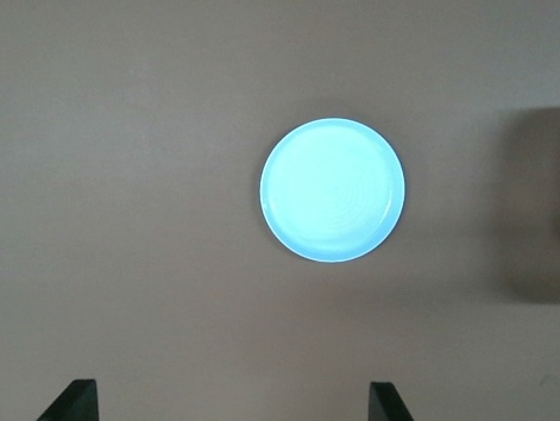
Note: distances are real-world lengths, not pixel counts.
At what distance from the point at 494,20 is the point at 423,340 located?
1.404 ft

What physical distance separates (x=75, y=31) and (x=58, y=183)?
20.4 centimetres

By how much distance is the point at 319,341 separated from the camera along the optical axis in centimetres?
63.9

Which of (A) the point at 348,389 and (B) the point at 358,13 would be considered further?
(A) the point at 348,389

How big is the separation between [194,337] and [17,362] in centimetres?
26.8

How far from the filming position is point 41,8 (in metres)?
0.61

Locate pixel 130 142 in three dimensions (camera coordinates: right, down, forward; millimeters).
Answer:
(-203, -92, 621)

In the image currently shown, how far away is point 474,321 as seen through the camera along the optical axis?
634mm

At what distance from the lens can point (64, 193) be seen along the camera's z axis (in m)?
0.63

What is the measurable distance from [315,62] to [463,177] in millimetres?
246

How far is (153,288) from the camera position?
63.6cm

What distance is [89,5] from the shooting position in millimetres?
608

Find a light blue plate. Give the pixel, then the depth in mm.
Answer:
(334,189), 614 mm

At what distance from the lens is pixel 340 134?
606 millimetres

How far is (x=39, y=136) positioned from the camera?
622 millimetres

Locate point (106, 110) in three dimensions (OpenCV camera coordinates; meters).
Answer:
(-0.234, -0.135, 0.618)
